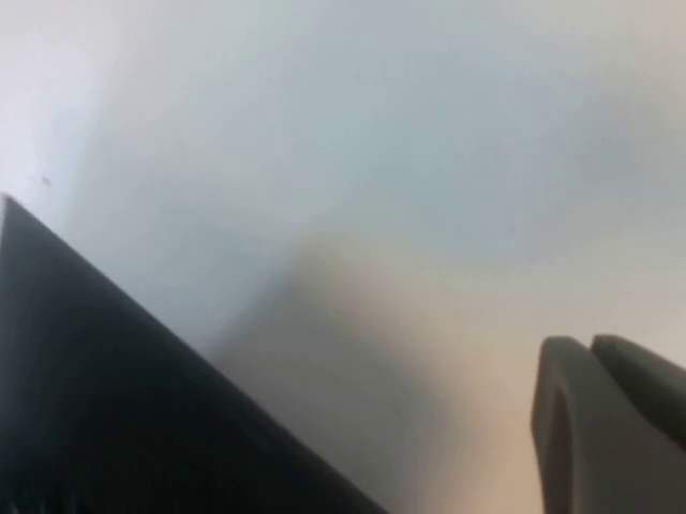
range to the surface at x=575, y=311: 15.9 centimeters.
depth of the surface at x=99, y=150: 22.4 centimeters.
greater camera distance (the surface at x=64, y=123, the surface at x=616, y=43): The surface at x=64, y=123.
